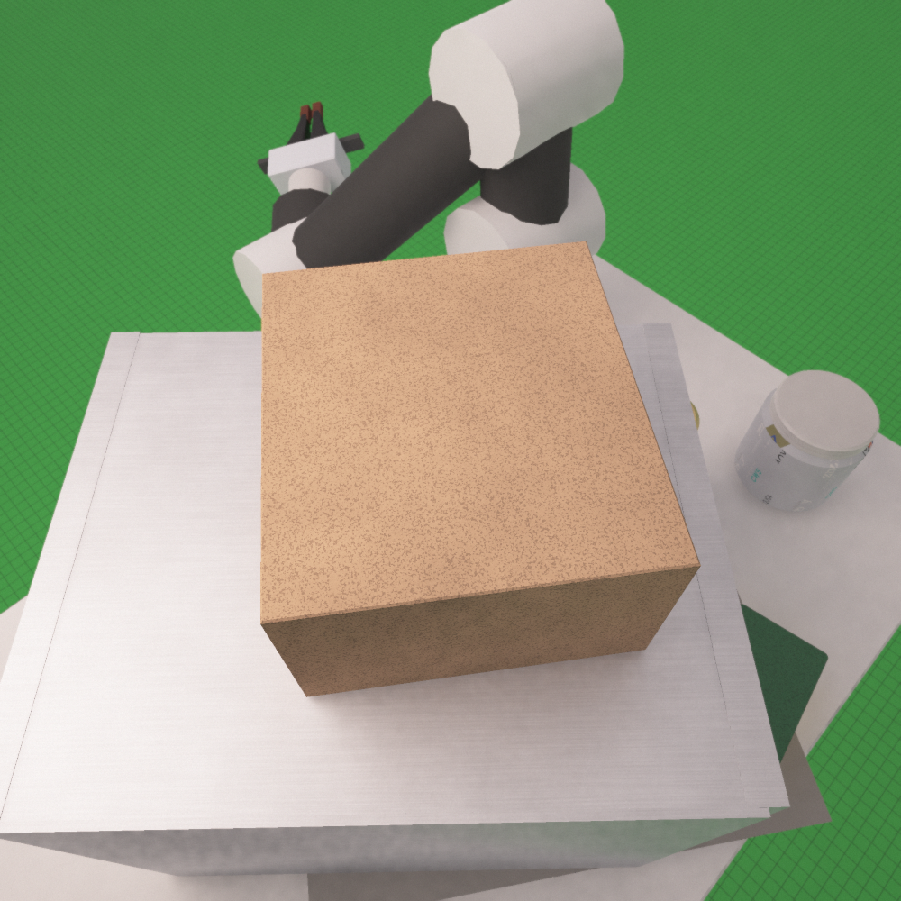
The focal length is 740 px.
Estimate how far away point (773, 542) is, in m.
0.628
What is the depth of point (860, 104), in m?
2.435
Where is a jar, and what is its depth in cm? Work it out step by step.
Location: (806, 440)
Edges: (760, 500), (850, 381)
Span in pixels = √((850 - 760)² + (500 - 381)²) = 149 px
Physical span ≈ 12.1 cm
Distance from the camera = focal length × physical span / span in pixels = 740 × 12.1 / 149 = 60.1 cm
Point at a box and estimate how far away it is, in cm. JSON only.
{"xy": [457, 471], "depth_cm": 26.9}
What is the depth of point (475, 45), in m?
0.459
